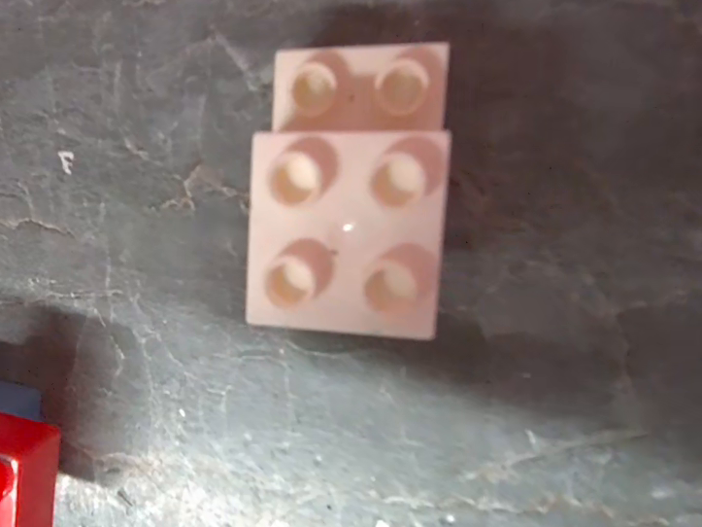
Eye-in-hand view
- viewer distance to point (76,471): 16 cm
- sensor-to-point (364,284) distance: 11 cm
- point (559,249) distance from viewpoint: 15 cm
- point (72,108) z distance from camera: 15 cm
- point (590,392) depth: 15 cm
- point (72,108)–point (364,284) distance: 9 cm
